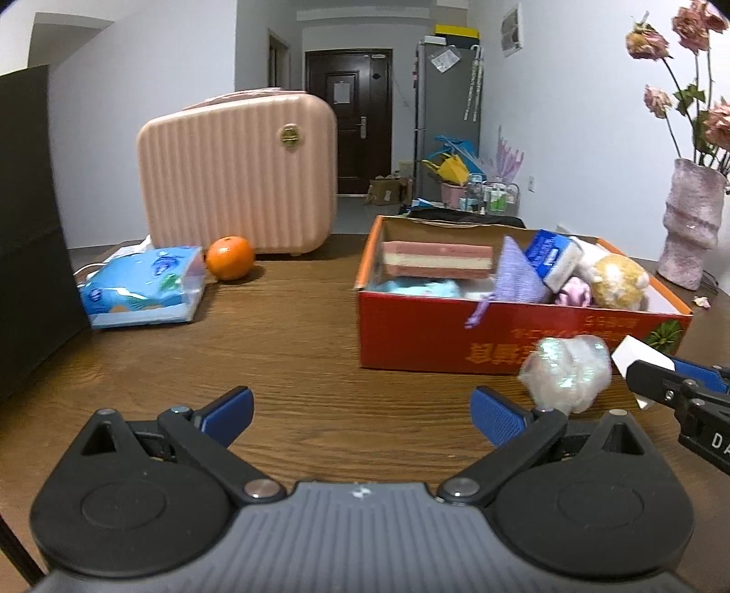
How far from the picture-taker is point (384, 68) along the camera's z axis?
374.3 cm

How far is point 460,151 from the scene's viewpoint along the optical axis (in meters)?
2.193

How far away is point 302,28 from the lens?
3.415 m

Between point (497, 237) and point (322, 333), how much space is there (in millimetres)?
270

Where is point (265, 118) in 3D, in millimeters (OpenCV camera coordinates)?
(-127, -243, 383)

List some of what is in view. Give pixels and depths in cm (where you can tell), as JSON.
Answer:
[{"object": "iridescent crumpled ball", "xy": [566, 372], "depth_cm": 19.6}, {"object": "pink ribbed case", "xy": [237, 176], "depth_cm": 42.1}, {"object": "blue tissue pack", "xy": [144, 288], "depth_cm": 30.3}, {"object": "black bag", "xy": [28, 228]}]

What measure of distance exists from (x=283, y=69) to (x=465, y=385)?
13.673ft

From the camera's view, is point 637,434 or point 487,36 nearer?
point 637,434

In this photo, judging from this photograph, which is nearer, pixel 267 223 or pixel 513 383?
pixel 513 383

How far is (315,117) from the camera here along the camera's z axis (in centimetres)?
38.7

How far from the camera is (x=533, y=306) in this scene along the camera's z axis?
226 millimetres

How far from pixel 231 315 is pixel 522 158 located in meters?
1.988

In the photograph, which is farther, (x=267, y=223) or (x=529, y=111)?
(x=529, y=111)

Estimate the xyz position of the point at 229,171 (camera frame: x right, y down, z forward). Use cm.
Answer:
(-18.4, -18.4, 41.7)

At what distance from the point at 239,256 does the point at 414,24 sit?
15.549ft

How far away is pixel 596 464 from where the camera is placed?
0.057 meters

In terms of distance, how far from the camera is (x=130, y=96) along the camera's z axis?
2036 millimetres

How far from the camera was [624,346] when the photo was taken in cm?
16.0
